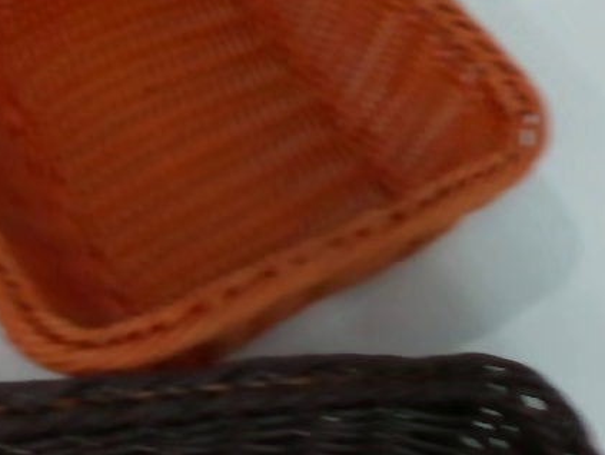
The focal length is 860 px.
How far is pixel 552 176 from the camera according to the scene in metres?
0.426

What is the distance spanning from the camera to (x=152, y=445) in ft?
0.930

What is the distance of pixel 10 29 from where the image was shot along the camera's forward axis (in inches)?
18.49

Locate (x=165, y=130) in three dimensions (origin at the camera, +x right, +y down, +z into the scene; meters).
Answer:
(-0.067, -0.048, 0.435)

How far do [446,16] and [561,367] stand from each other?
163 mm

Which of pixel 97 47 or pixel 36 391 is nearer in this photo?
pixel 36 391

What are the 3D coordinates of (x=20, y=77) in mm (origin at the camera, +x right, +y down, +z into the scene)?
(-141, -75, 452)

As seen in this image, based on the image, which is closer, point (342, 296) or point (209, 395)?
point (209, 395)

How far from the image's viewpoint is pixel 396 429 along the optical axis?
0.945 ft

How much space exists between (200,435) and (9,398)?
0.060 meters

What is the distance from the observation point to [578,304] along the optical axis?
389mm

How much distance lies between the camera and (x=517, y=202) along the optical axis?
418mm

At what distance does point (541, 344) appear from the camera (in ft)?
1.245

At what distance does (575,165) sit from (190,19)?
217 mm

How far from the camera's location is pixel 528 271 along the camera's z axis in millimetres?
398

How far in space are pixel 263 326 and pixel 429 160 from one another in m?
0.110

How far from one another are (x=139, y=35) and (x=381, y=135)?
14.3 centimetres

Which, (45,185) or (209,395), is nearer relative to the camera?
(209,395)

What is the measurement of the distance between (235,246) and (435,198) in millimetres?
123

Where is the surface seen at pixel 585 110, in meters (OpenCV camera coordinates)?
(0.149, -0.061, 0.448)

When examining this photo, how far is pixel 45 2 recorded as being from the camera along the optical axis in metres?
0.480
